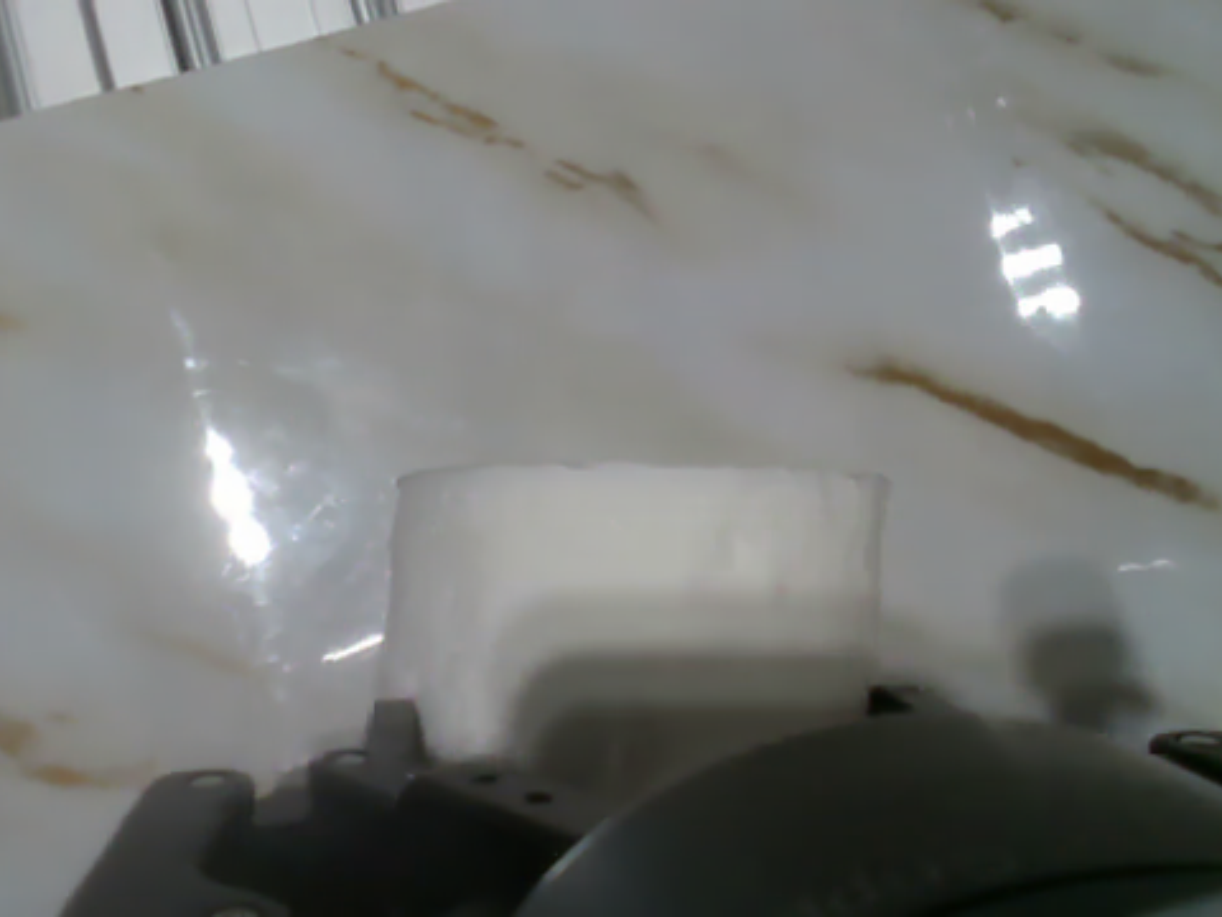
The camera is 27 centimeters above the table.
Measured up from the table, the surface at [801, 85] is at 0 centimeters.
